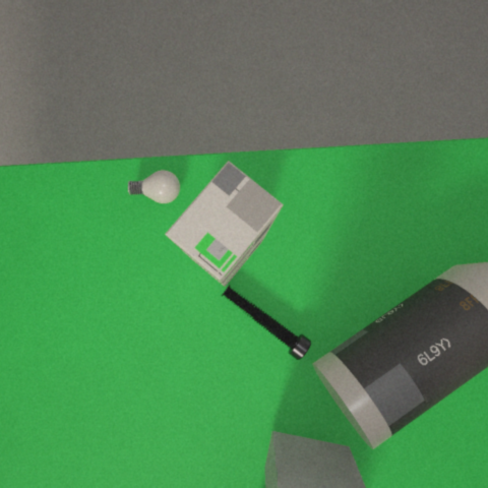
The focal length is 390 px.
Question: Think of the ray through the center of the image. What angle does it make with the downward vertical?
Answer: 8°

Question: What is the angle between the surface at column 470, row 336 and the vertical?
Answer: 89°

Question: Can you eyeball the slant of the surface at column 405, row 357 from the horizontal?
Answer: 22°

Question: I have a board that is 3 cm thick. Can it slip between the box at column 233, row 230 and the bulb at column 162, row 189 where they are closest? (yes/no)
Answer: yes

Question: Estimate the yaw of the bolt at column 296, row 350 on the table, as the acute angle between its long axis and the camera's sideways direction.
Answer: 37°

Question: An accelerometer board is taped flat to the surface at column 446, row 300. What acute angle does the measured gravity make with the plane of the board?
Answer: 43°

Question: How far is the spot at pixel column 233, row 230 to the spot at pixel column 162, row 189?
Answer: 13 cm

